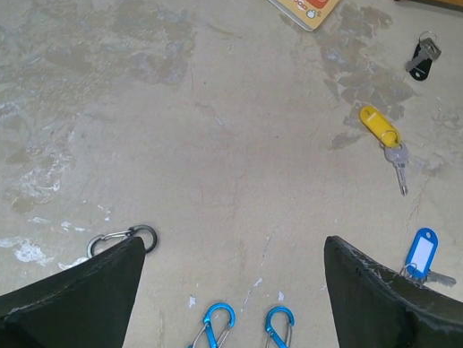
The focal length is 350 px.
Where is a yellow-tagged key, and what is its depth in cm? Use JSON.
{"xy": [384, 131], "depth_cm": 33.2}
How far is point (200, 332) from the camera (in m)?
0.262
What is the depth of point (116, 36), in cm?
30.4
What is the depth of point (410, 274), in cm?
30.7
